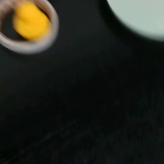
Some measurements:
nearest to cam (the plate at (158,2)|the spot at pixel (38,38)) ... spot at pixel (38,38)
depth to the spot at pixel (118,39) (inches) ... 17.5
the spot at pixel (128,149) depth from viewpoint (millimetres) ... 386
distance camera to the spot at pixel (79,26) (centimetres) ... 44.5
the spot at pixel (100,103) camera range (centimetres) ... 40.4
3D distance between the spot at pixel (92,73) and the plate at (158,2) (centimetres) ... 18.9
